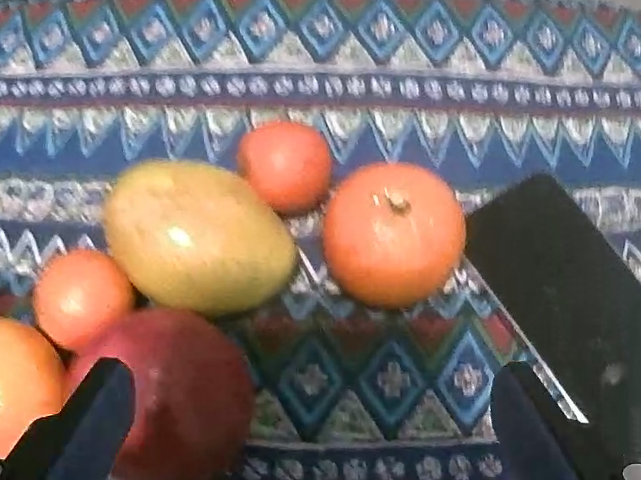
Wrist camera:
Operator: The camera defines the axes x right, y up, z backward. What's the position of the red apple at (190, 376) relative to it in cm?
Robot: [-4.0, -4.9, -16.6]
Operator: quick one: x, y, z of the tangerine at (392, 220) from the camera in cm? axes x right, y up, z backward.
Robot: [3.2, 0.4, -20.5]
